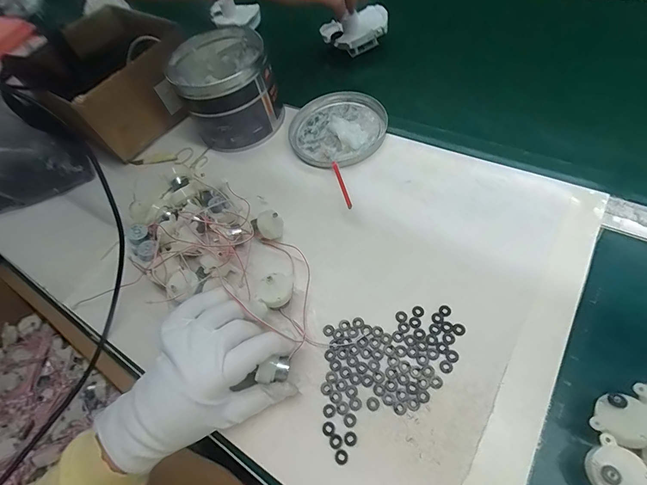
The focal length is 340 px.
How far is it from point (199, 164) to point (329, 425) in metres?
0.371

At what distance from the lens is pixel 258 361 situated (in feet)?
0.918

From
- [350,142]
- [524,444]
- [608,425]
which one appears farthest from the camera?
[350,142]

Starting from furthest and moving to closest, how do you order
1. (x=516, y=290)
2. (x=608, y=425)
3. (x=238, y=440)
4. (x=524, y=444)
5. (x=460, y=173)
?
(x=460, y=173), (x=516, y=290), (x=238, y=440), (x=524, y=444), (x=608, y=425)

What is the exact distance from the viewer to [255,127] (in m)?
0.456

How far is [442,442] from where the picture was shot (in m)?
0.266

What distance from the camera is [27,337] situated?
0.575 m

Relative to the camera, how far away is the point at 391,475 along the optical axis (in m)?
0.261

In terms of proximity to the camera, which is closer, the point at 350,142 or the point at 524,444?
the point at 524,444

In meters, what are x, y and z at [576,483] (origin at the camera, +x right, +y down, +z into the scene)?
(0.178, 0.170, 0.242)

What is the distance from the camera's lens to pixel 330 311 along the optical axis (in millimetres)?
336

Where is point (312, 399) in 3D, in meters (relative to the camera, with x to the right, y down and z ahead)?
(-0.009, 0.135, 0.295)

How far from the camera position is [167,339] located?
282 mm

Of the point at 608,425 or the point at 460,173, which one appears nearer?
the point at 608,425

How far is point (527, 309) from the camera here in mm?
307

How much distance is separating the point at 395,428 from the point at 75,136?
1.781 ft

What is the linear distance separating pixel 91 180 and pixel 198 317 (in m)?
0.330

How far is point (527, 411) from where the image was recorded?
0.874 feet

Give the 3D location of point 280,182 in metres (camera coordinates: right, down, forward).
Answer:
(-0.054, -0.075, 0.431)

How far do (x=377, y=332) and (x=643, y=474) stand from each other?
194 millimetres

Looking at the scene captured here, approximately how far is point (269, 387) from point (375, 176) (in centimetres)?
25.9

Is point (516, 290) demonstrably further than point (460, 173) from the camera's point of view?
No

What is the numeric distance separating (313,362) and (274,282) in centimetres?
8.3
